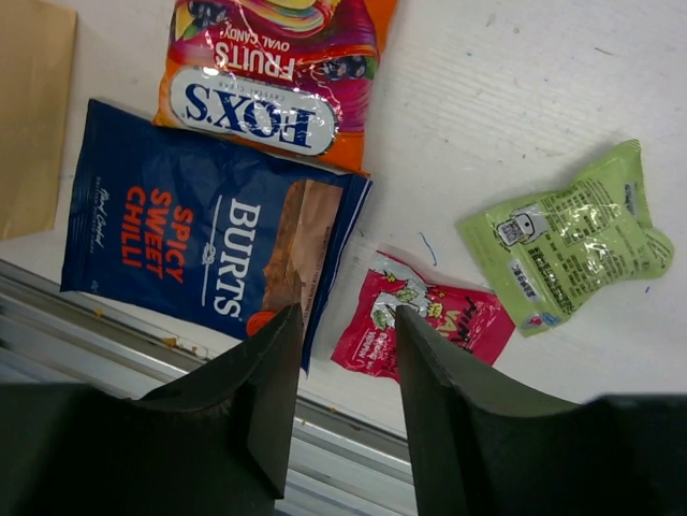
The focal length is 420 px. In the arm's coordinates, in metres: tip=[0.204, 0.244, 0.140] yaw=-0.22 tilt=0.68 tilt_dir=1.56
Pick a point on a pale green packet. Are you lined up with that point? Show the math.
Pale green packet: pixel (547, 249)
Going straight down, the gripper lands at: (381, 253)
Gap right in the picture ≈ 0.098 m
Gap up in the picture ≈ 0.007 m
Picture right, in the arm's axes = (cos(yaw), sin(yaw)) = (cos(-0.22), sin(-0.22)) = (0.976, -0.218)
Picture up, in the arm's axes = (-sin(yaw), cos(yaw)) = (0.218, 0.976)
Move = gap right × picture right + gap up × picture up = 0.098 × (0.976, -0.218) + 0.007 × (0.218, 0.976) = (0.097, -0.015) m
Target = tip + move = (0.204, 0.244) + (0.097, -0.015) = (0.301, 0.229) m
Distance to move = √(0.097² + (-0.015)²) = 0.098 m
Lined up (within 0.02 m)? 0.098 ≥ 0.02, so no
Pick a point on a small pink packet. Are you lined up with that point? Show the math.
Small pink packet: pixel (470, 317)
Going straight down, the gripper lands at: (381, 253)
Gap right in the picture ≈ 0.057 m
Gap up in the picture ≈ -0.040 m
Picture right, in the arm's axes = (cos(yaw), sin(yaw)) = (cos(-0.22), sin(-0.22)) = (0.976, -0.218)
Picture up, in the arm's axes = (-sin(yaw), cos(yaw)) = (0.218, 0.976)
Move = gap right × picture right + gap up × picture up = 0.057 × (0.976, -0.218) + (-0.040) × (0.218, 0.976) = (0.047, -0.051) m
Target = tip + move = (0.204, 0.244) + (0.047, -0.051) = (0.251, 0.193) m
Distance to move = √(0.047² + (-0.051)²) = 0.069 m
Lined up (within 0.02 m)? 0.069 ≥ 0.02, so no
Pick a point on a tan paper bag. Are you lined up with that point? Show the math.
Tan paper bag: pixel (37, 29)
Going straight down, the gripper lands at: (381, 253)
Gap right in the picture ≈ -0.194 m
Gap up in the picture ≈ 0.129 m
Picture right, in the arm's axes = (cos(yaw), sin(yaw)) = (cos(-0.22), sin(-0.22)) = (0.976, -0.218)
Picture up, in the arm's axes = (-sin(yaw), cos(yaw)) = (0.218, 0.976)
Move = gap right × picture right + gap up × picture up = -0.194 × (0.976, -0.218) + 0.129 × (0.218, 0.976) = (-0.161, 0.168) m
Target = tip + move = (0.204, 0.244) + (-0.161, 0.168) = (0.043, 0.412) m
Distance to move = √((-0.161)² + 0.168²) = 0.233 m
Lined up (within 0.02 m)? 0.233 ≥ 0.02, so no
